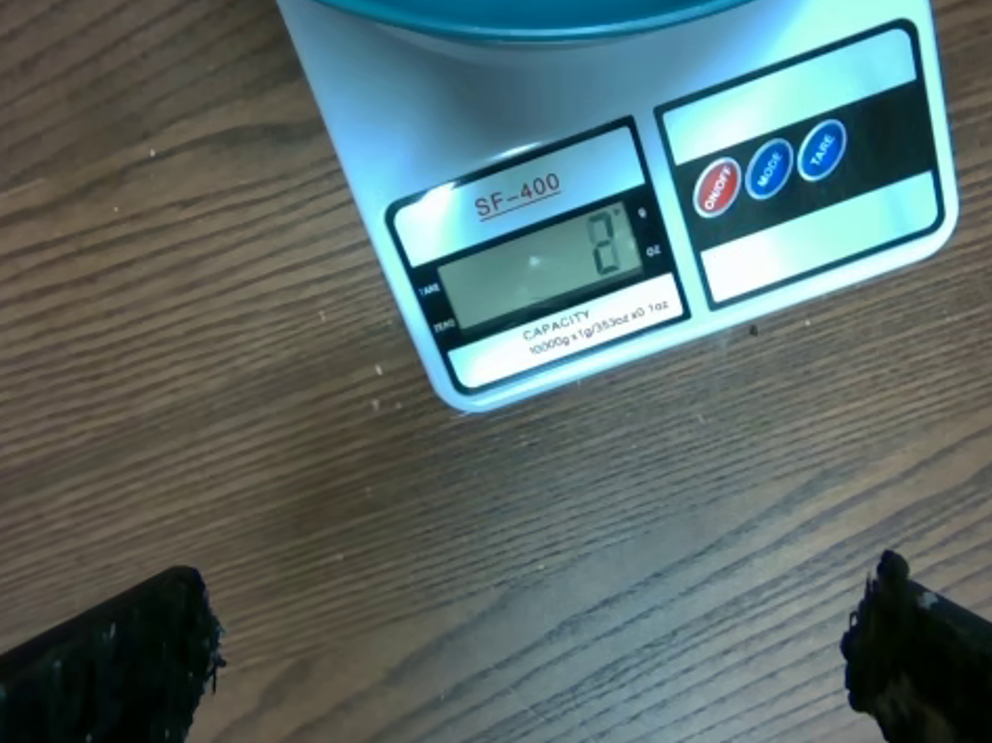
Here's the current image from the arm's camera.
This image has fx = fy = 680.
Planning a pinch grasp on the display at (574, 258): how wide is it in meters? Roughly is fine. Digits only.
=> 0.02
What's the camera's distance to the display at (574, 258) in meters? Roughly is fine. Digits only.
=> 0.18
What's the overall length of the display at (574, 258) in meters? Roughly is fine. Digits only.
=> 0.05
